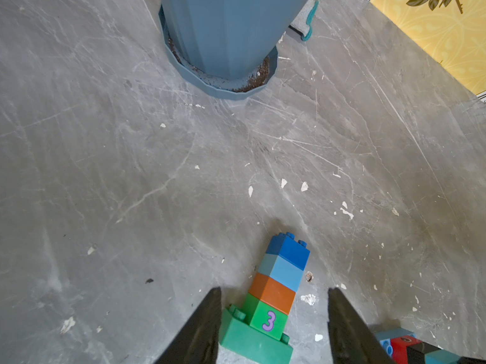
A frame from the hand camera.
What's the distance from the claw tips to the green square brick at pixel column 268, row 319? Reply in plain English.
Straight-line range from the fingertips to the green square brick at pixel column 268, row 319: 4.0 in.
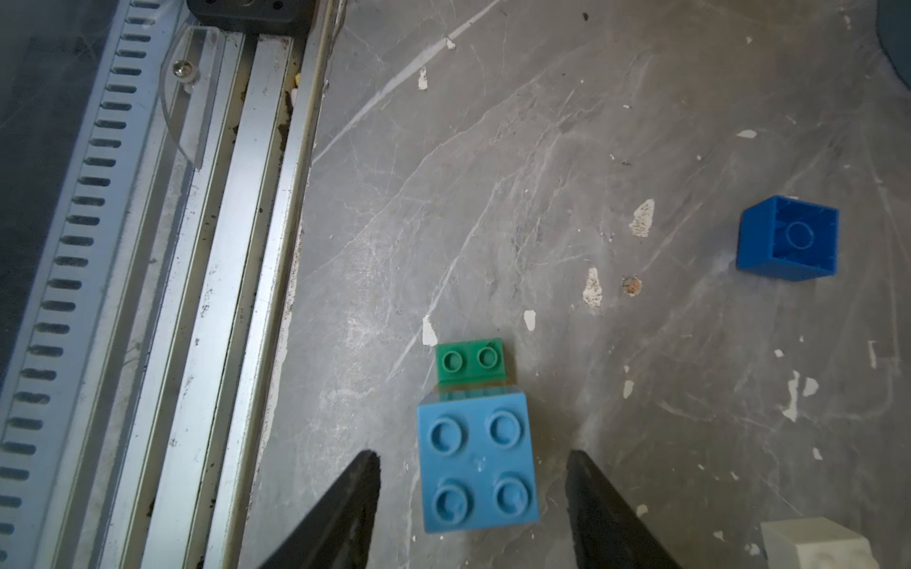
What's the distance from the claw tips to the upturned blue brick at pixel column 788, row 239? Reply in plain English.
Straight-line range from the fingertips to the upturned blue brick at pixel column 788, row 239: 7.3 in.
